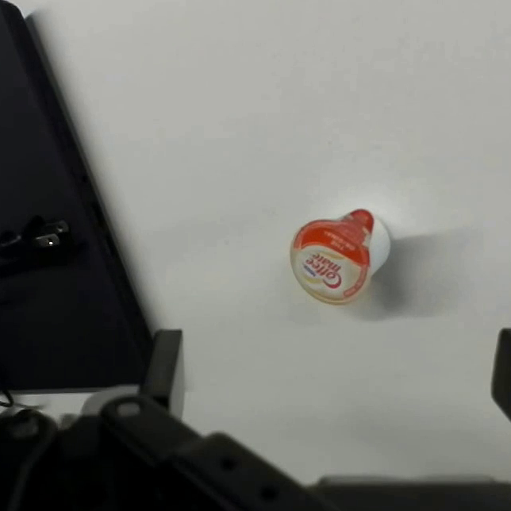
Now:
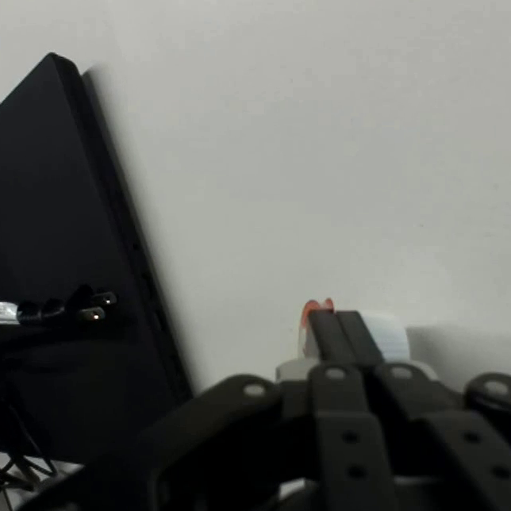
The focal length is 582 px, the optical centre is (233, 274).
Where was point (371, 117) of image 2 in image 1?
[288, 52]
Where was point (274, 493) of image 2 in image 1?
on the gripper
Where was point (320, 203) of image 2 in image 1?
[248, 129]
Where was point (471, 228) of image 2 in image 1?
[369, 142]
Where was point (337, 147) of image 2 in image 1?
[261, 79]
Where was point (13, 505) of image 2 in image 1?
out of view
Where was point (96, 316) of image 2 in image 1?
[51, 242]
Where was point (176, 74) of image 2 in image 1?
[116, 17]
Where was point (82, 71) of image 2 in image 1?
[25, 15]
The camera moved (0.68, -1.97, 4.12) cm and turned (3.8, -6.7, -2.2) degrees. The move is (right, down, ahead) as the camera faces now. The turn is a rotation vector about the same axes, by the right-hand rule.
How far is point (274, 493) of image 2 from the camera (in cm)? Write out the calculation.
In image 1: it moves with the camera, so can't triangulate
Estimated depth: about 12.4 cm
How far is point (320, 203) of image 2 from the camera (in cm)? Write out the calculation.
In image 1: (248, 129)
Lens distortion: small
Corrected for the turn = (248, 129) rotated by (-3.8, 6.7, 2.2) degrees = (321, 170)
Disparity in y = 170 - 203 = -33 px
Pixels from centre = 170 - 274 = -104 px
Depth = (focal length * move down - pixels from centre * move ahead) / disparity = (582 * (-1.97) - (-104) * 4.12) / (-33) = (-1146.54 - (-428.48)) / (-33) = -718.06 / (-33) = 21.8 cm
